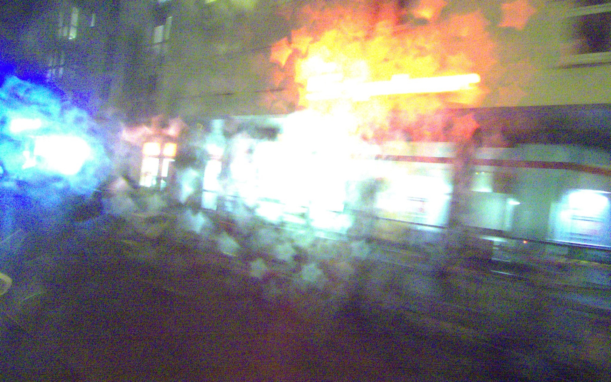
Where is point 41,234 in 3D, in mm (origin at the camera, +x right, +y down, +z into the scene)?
(-5587, 706, 6615)

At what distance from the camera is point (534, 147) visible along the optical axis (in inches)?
280

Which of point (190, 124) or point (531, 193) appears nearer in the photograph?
point (531, 193)

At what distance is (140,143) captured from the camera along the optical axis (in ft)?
57.8

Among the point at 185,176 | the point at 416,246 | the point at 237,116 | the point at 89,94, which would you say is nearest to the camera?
the point at 416,246

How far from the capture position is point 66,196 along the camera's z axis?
774 cm

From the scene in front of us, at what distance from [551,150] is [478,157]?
1.41m

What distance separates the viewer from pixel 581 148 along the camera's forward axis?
7.67 m

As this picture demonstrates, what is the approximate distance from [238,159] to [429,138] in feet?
24.9

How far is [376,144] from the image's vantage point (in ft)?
28.4

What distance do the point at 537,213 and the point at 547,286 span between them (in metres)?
4.12

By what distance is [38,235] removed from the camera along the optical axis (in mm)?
6506

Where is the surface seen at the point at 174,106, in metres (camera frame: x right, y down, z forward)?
(-4.47, -3.02, 10.57)

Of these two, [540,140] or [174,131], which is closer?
[540,140]

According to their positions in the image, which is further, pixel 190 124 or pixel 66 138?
pixel 66 138

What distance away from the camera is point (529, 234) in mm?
6995

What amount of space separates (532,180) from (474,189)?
115cm

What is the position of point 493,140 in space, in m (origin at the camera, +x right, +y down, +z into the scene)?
(4.31, -1.31, 7.24)

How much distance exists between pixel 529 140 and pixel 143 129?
1640 cm

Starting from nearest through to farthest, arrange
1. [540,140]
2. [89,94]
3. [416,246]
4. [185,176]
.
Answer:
[416,246] < [540,140] < [185,176] < [89,94]

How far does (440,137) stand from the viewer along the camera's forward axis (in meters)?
7.75

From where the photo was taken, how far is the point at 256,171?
485 inches

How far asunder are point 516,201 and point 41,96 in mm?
29693
